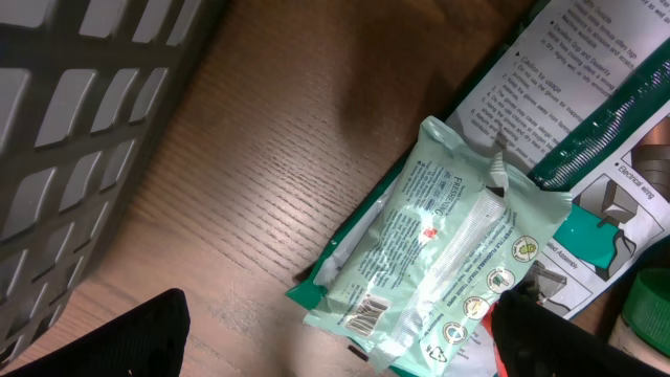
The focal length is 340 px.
Is the spot at pixel 222,222 out past 51 cm from the camera? -> no
Please report the distance between the lens and the spot at pixel 462,132. Measure in cm. -> 17.1
Checking: how far is the spot at pixel 564,245 from my camera right now in cm? -> 17.5
How far into the scene is the spot at pixel 287,169, counting from the camera in cm? -> 20.1
